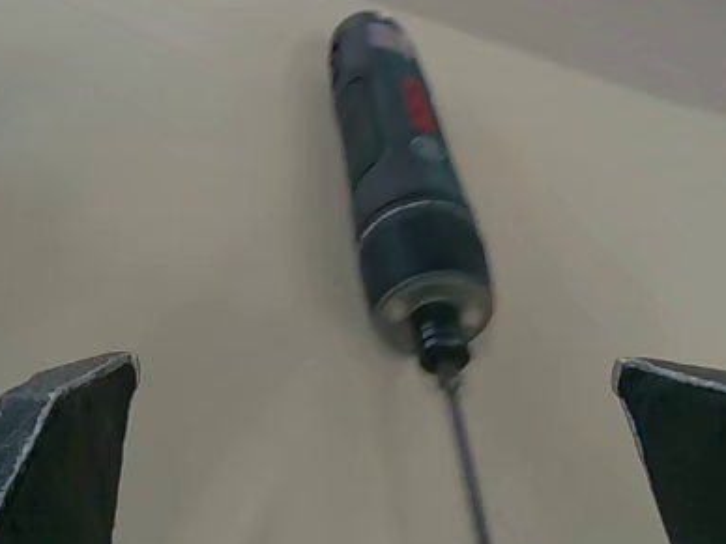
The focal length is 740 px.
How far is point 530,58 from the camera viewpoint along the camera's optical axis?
0.350 meters

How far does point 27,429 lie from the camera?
0.068m

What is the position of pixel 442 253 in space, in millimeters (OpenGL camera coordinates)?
(22, 5, -204)

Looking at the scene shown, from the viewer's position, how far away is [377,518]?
16.3 cm

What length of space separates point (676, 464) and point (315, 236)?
0.505ft

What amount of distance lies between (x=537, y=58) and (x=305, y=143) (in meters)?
0.148

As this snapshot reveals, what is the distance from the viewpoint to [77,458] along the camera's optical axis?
76mm

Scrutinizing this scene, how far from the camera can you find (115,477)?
8.9 centimetres

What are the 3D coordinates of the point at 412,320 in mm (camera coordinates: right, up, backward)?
(13, -14, -202)

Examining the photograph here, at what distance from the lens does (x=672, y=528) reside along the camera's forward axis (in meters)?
0.092

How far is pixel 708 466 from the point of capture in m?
0.082

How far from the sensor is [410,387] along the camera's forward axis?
194 millimetres

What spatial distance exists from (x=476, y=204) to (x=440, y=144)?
27 millimetres

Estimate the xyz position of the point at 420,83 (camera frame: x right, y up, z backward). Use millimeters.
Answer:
(20, 67, -265)

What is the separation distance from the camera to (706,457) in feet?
0.270
